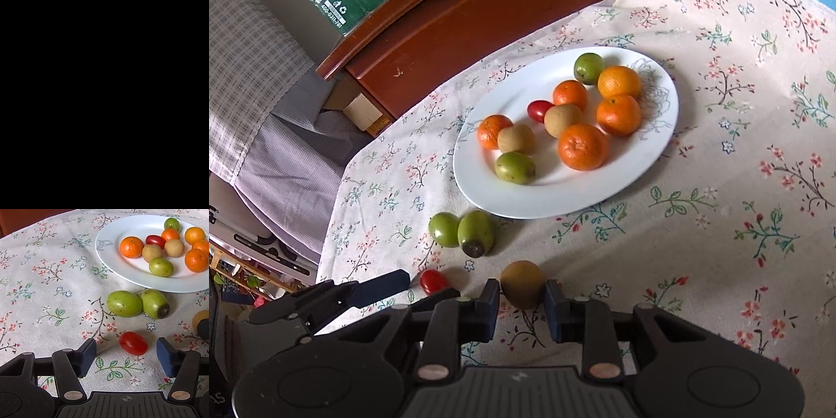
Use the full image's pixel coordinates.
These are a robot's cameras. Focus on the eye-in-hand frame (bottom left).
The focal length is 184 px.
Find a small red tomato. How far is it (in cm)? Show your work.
Pixel: (133, 343)
Edges: (119, 336), (147, 350)
Size in the image = √((147 - 119)² + (350 - 336)²) = 31 px
Physical size ≈ 2.8 cm
Distance = focal length × physical size / size in the image = 184 × 2.8 / 31 = 16.6 cm
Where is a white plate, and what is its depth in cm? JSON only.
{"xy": [107, 246], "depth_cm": 25.8}
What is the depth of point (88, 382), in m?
0.14
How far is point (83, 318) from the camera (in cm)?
19.0
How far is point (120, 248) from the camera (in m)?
0.24
